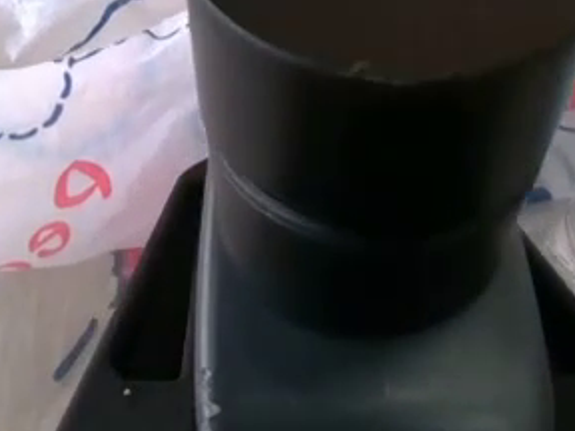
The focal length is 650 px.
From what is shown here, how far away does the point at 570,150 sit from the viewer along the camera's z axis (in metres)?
0.193

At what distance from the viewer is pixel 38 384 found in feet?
0.547

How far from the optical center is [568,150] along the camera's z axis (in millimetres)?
193

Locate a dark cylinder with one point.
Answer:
(402, 58)

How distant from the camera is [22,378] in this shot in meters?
0.168
